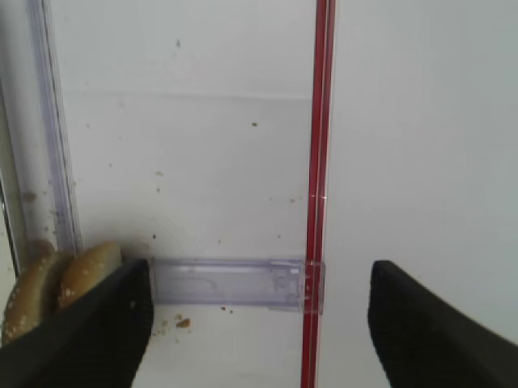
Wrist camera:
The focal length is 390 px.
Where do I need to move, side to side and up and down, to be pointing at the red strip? Aiming the tool tip at the red strip without moving forward requires 0.038 metres to the right and 0.071 metres up.
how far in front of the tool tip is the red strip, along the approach The along-axis distance from the fingertips to the red strip works out to 0.144 metres.
